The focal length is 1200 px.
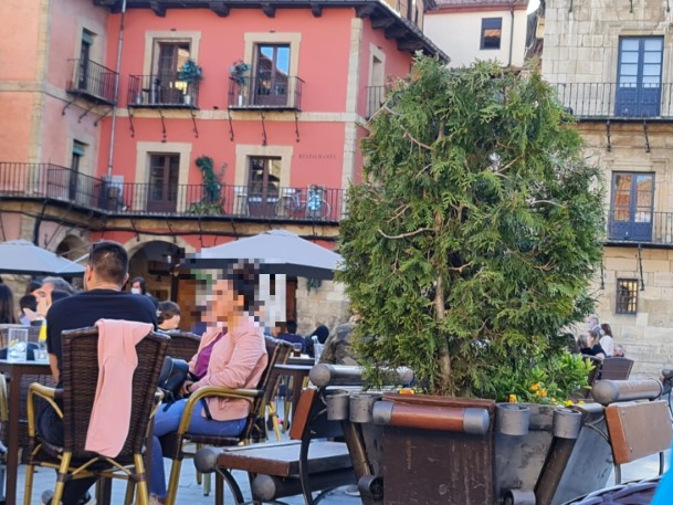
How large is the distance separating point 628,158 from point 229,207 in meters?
10.4

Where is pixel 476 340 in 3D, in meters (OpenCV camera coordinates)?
(0.53, 0.34, 4.58)

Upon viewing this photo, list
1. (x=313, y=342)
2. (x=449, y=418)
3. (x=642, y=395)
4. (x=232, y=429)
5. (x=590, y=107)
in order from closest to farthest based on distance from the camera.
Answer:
(x=449, y=418)
(x=642, y=395)
(x=232, y=429)
(x=313, y=342)
(x=590, y=107)

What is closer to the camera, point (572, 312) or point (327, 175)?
point (572, 312)

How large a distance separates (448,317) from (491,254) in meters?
0.30

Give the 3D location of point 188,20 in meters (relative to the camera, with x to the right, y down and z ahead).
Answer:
(-4.15, -6.51, 33.58)

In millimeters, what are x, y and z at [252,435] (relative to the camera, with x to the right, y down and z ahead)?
(-450, 983, 6431)

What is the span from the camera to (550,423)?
4.26 m

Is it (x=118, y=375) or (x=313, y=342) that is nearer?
(x=118, y=375)

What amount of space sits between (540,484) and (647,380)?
44.2 inches

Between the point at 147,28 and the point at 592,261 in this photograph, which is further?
the point at 147,28

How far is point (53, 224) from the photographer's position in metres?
31.0

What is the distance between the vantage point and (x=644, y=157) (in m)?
29.2

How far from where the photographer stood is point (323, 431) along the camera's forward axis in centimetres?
520

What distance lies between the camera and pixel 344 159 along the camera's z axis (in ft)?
104

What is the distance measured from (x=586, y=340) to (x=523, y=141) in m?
16.1

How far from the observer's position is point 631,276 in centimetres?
2892

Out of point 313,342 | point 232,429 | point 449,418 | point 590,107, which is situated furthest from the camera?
point 590,107

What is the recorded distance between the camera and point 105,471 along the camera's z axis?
529 cm

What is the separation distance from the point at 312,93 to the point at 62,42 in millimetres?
6769

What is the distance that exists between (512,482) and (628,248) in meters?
25.4

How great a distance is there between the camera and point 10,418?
549cm

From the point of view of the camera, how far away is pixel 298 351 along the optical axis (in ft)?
39.9
